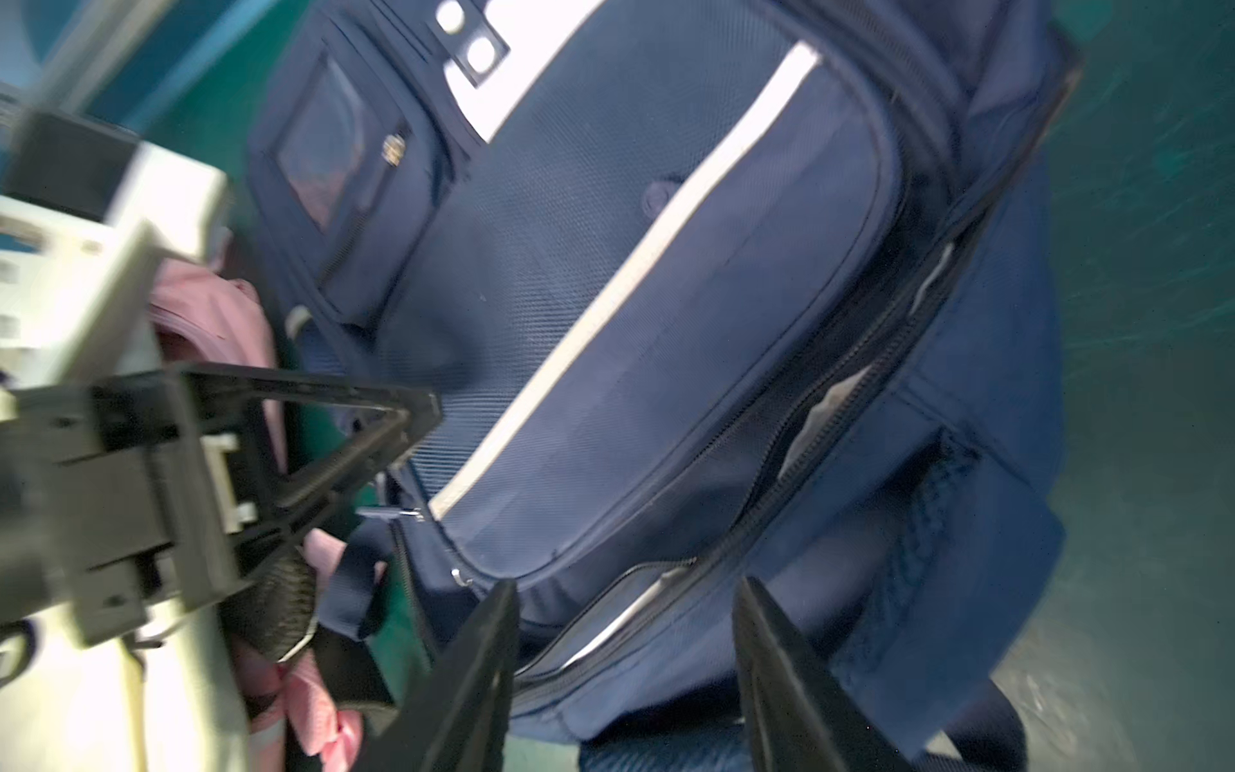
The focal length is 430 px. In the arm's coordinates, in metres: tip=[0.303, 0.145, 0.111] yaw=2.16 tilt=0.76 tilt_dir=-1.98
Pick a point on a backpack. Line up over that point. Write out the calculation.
Backpack: pixel (684, 226)
Going straight down, the gripper lands at: (680, 572)
Gap right in the picture ≈ 0.002 m
Gap up in the picture ≈ 0.106 m
Picture right, in the arm's axes = (cos(yaw), sin(yaw)) = (cos(2.16), sin(2.16)) = (-0.556, 0.831)
Picture up, in the arm's axes = (-sin(yaw), cos(yaw)) = (-0.831, -0.556)
Move = gap right × picture right + gap up × picture up = 0.002 × (-0.556, 0.831) + 0.106 × (-0.831, -0.556) = (-0.089, -0.057) m
Target = tip + move = (0.303, 0.145) + (-0.089, -0.057) = (0.214, 0.088) m
Distance to move = √((-0.089)² + (-0.057)²) = 0.106 m
Lined up before the move (within 0.02 m)? 0.106 ≥ 0.02, so no
